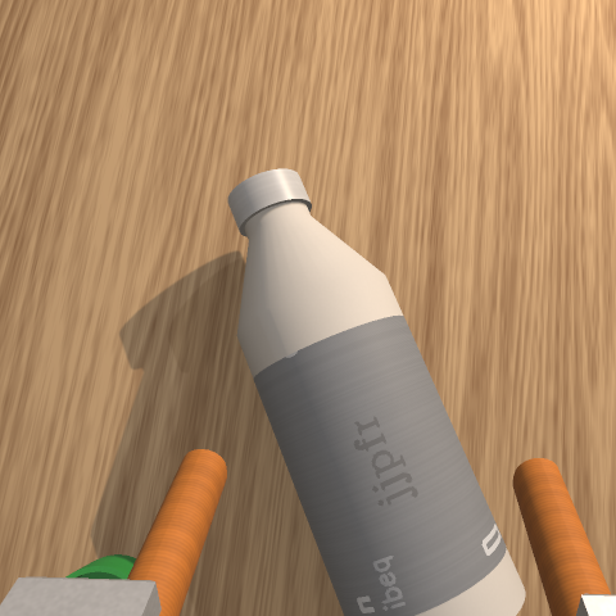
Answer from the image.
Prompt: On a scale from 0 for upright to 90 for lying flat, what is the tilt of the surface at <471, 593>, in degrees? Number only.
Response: 76

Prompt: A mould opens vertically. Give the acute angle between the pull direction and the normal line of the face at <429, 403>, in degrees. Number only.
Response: 47

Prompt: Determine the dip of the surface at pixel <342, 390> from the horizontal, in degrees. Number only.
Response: 9

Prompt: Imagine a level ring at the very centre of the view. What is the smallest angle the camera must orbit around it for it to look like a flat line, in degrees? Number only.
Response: 76

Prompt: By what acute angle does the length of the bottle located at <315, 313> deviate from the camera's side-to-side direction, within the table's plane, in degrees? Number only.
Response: 68

